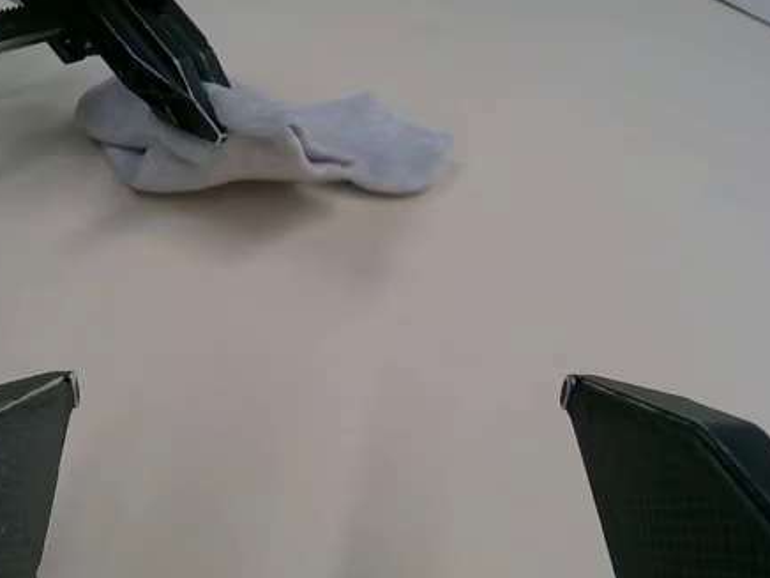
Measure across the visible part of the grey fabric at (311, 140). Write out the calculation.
Physical size ≈ 17.4 cm
Endpoints: (90, 134), (450, 145)
Size in pixels = √((450 − 90)² + (145 − 134)²) = 360 px
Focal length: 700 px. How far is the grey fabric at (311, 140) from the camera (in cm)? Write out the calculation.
Depth = focal length × physical size ÷ size in pixels = 700 × 17.4 ÷ 360 = 33.8 cm
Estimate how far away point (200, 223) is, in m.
0.283
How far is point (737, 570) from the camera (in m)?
0.064
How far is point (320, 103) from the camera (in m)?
0.382
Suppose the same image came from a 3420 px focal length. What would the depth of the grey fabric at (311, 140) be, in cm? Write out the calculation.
Depth = focal length × physical size ÷ size in pixels = 3420 × 17.4 ÷ 360 = 165.3 cm
